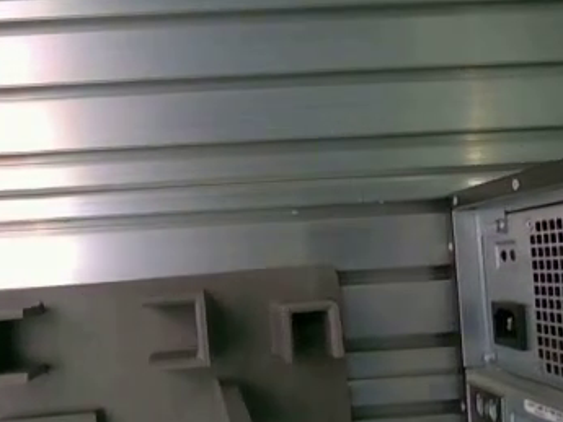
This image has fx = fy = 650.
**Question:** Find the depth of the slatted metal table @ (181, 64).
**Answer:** about 383 mm

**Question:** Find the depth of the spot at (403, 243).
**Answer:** about 390 mm

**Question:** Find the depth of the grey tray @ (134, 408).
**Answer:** about 354 mm

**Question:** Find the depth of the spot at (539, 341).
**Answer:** about 327 mm

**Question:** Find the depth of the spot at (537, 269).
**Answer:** about 323 mm

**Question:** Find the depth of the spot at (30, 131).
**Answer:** about 369 mm

